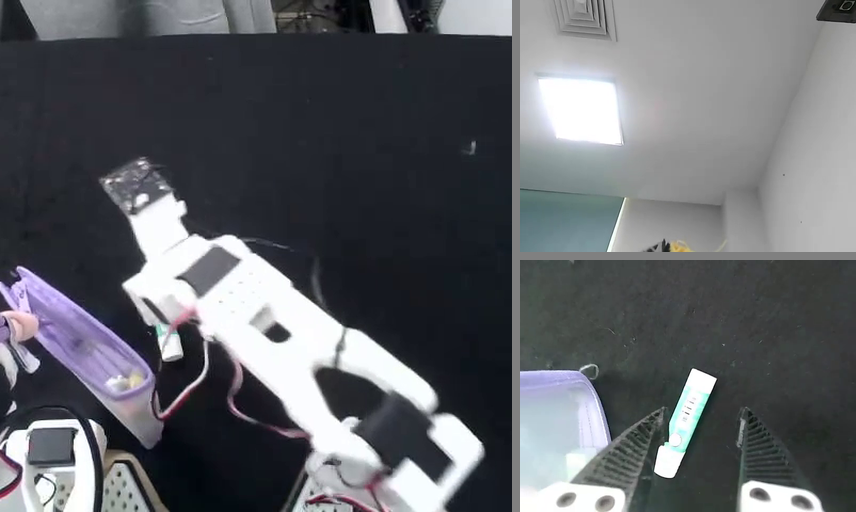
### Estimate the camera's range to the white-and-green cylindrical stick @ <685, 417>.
180mm.

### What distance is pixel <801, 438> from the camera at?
181mm.

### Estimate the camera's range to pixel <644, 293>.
191mm.

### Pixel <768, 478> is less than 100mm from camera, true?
Yes.

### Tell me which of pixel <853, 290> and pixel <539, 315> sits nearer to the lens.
Pixel <853, 290>.

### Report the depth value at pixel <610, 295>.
193mm.

